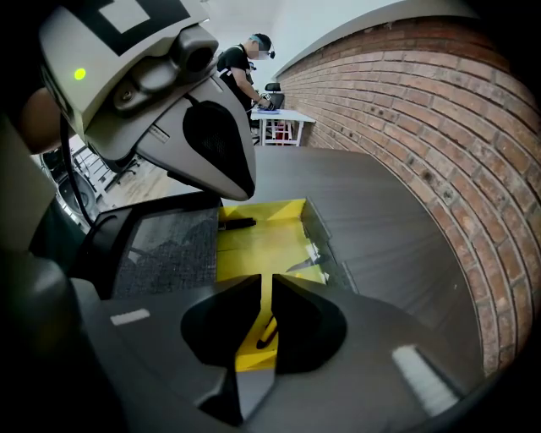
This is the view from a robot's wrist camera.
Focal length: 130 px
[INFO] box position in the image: (262, 246)
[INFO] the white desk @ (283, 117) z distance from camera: 951mm
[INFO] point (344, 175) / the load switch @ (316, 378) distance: not in this picture
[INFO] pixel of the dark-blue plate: can't see any dark-blue plate
